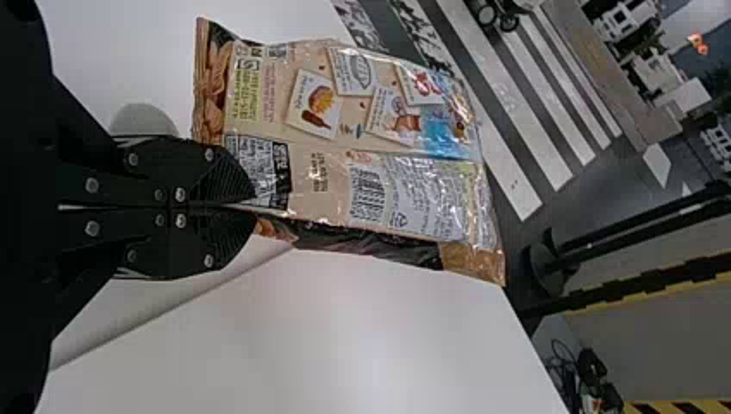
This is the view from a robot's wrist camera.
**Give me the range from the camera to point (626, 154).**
~478cm

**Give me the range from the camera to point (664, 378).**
~182cm

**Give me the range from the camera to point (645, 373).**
~187cm

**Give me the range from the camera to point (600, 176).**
~367cm

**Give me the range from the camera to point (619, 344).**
~192cm

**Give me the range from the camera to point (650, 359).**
~184cm

